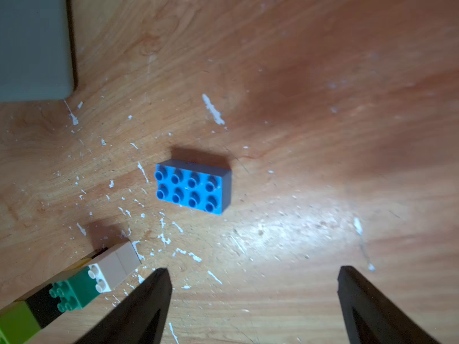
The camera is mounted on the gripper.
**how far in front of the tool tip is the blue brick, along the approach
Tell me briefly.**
Something like 73 millimetres.

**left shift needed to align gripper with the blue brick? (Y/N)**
Y.

